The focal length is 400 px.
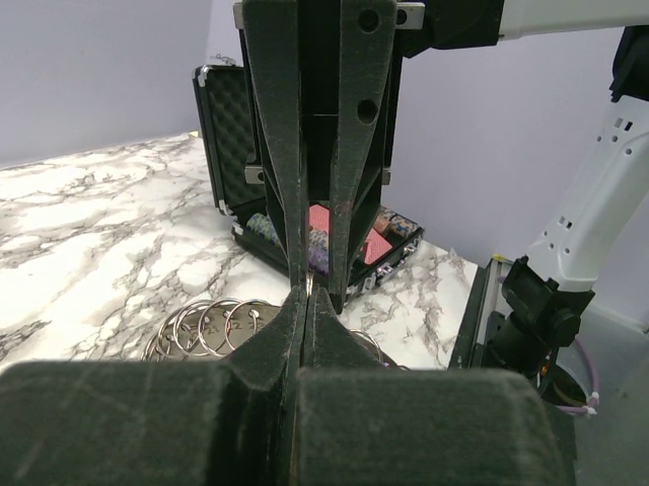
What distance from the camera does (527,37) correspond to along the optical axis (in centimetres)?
62.9

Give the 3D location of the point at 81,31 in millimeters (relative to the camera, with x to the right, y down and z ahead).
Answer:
(-394, -347, 630)

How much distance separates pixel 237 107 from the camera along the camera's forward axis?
22.98 inches

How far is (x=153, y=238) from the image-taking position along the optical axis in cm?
55.1

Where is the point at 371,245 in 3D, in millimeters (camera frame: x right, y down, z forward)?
(72, -4, 645)

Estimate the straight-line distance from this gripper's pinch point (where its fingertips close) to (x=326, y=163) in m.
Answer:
0.076

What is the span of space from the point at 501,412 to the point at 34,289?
0.510 m

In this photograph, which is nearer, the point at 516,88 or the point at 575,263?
the point at 575,263

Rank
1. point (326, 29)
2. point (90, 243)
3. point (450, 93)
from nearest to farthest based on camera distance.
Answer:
point (326, 29) < point (90, 243) < point (450, 93)

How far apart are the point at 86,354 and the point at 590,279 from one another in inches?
20.29

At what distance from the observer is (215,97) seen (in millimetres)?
545

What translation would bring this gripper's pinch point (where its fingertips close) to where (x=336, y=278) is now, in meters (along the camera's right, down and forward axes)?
(0.010, -0.006, 0.008)

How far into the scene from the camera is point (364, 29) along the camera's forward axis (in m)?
0.147

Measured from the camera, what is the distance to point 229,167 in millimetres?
587

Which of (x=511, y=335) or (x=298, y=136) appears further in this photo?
(x=511, y=335)

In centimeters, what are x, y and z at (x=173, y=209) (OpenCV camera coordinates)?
(-24.4, -6.2, 63.0)

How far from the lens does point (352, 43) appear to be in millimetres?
147

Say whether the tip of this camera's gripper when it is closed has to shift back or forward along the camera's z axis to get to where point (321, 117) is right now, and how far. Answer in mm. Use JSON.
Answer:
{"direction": "forward", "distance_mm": 30}

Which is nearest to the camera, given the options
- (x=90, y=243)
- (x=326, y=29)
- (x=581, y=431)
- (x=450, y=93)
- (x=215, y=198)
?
(x=326, y=29)

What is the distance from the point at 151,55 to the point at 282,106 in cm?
75.8

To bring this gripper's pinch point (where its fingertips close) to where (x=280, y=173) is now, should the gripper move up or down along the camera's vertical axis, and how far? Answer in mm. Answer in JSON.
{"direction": "up", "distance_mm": 48}

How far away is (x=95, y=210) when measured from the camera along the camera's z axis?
0.573m

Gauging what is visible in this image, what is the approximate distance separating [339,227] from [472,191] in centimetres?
67.4

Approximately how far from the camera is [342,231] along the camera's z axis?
156 millimetres

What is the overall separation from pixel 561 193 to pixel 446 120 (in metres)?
0.241

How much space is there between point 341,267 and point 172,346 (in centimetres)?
29.8

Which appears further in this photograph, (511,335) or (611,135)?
(511,335)
